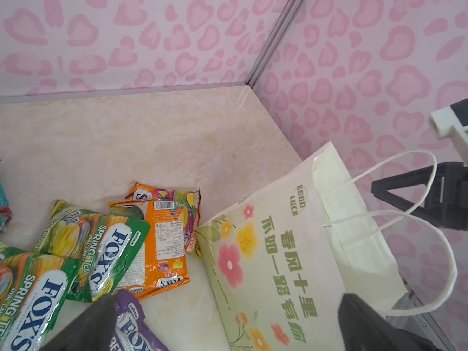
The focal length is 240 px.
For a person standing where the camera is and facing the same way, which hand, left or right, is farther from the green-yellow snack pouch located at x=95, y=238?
right
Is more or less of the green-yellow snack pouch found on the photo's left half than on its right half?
more
